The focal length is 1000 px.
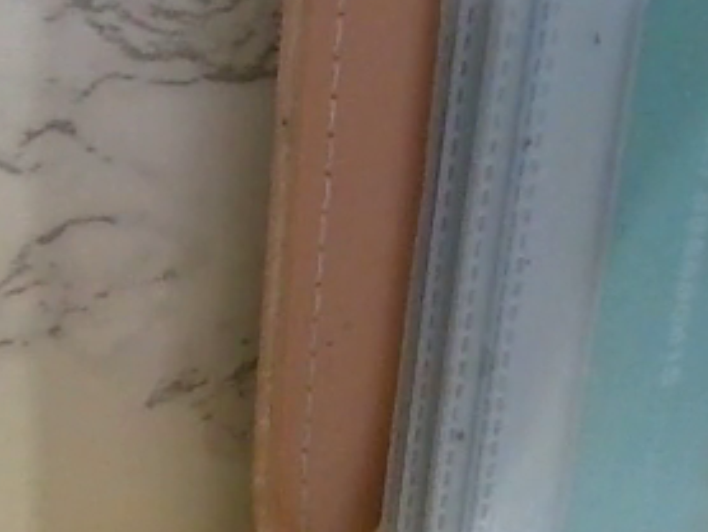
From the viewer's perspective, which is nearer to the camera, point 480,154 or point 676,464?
point 480,154

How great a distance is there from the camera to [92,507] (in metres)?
0.080

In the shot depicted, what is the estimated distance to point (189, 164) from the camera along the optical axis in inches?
3.12

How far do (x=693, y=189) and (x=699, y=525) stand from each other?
0.129 ft

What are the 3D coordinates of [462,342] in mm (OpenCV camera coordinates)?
(9, 7, 88)

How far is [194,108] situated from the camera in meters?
0.078

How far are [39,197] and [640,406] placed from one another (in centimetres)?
6.3

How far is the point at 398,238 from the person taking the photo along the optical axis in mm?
88

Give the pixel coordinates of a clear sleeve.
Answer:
(531,215)

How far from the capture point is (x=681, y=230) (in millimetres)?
99

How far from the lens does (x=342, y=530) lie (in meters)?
0.091

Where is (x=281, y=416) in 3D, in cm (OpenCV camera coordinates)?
(-0.6, 1.3, 8.4)

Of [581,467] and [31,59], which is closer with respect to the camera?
[31,59]

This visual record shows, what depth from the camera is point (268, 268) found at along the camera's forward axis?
0.082 meters

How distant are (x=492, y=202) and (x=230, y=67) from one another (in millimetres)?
25

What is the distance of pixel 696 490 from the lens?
11.1 cm

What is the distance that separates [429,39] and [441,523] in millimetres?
43
